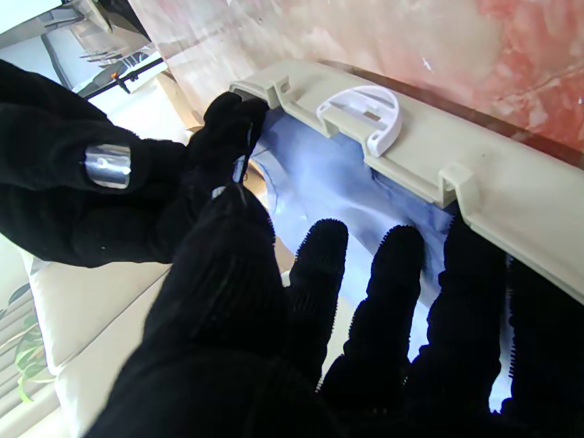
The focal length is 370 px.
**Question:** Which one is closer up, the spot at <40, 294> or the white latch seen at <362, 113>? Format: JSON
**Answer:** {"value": "white latch seen at <362, 113>"}

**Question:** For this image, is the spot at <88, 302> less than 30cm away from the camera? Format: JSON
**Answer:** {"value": false}

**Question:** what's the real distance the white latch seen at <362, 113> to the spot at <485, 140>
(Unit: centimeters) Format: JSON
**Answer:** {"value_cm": 4.5}

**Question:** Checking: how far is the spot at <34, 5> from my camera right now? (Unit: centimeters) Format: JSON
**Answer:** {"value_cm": 211.6}

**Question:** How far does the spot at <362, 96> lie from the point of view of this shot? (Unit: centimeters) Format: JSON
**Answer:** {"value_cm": 14.1}

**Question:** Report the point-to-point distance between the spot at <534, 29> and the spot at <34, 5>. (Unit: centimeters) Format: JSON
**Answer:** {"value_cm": 270.9}

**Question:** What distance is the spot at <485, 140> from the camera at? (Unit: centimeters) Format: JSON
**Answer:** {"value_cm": 12.0}

